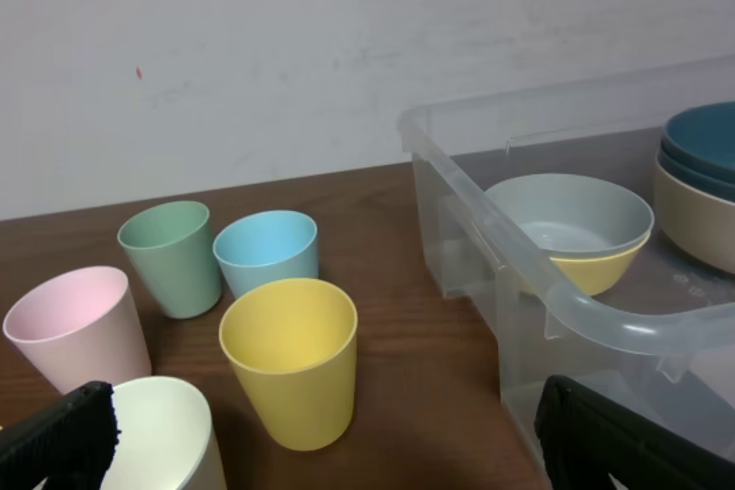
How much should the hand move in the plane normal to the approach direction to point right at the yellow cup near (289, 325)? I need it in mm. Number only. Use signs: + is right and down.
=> -18, 99
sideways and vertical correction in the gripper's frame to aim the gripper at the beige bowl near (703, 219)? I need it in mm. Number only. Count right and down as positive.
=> 269, 46
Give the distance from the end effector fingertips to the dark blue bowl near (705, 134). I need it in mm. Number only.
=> 437
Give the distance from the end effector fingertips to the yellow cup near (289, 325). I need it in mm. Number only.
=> 191
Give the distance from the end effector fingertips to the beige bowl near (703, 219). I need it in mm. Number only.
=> 346
